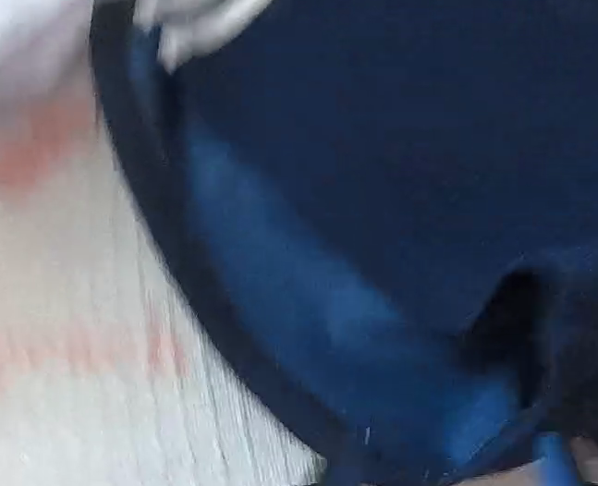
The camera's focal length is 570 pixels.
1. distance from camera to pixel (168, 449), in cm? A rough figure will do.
Approx. 22cm.
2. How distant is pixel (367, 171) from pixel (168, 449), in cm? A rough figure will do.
Approx. 13cm.
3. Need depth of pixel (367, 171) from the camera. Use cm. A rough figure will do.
Approx. 19cm.
